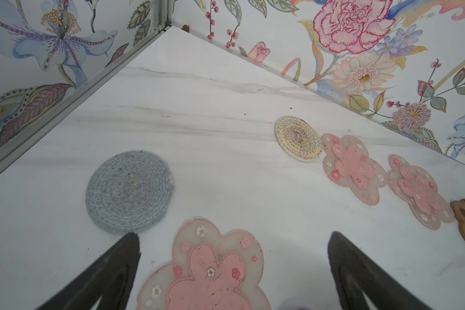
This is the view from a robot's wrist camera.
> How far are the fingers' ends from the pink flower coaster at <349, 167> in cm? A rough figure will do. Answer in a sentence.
Measured at the fingertips, my distance to the pink flower coaster at <349, 167> is 39 cm.
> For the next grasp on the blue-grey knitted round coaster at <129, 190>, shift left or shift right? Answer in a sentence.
The blue-grey knitted round coaster at <129, 190> lies to the gripper's left.
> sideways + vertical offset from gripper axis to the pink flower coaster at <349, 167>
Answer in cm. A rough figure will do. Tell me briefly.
Go 24 cm right and 15 cm down.
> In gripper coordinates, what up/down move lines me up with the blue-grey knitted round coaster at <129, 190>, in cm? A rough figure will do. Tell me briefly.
You'd move 10 cm down.
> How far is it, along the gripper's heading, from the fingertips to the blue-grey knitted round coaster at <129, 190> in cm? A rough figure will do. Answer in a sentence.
To be level with the blue-grey knitted round coaster at <129, 190>, the gripper must still advance 14 cm.
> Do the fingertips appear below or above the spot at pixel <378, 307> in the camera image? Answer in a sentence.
In the camera image, the fingertips are above the spot at pixel <378, 307>.
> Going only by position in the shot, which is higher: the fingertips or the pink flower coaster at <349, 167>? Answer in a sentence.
In the shot, the pink flower coaster at <349, 167> appears higher than the fingertips.
